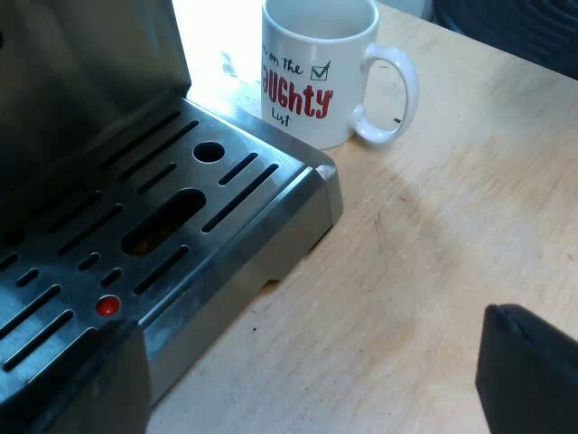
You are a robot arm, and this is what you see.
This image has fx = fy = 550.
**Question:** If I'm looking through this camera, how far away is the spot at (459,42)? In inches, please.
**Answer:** It's roughly 21.1 inches from the lens.

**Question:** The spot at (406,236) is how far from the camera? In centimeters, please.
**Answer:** It's 37.4 centimeters away.

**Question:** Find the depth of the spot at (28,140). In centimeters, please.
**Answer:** 28.4 centimeters.

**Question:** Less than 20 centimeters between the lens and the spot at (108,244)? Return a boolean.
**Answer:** False

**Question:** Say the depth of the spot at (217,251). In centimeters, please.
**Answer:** Maybe 28.1 centimeters.

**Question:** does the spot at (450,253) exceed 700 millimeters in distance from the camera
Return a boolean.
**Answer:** False

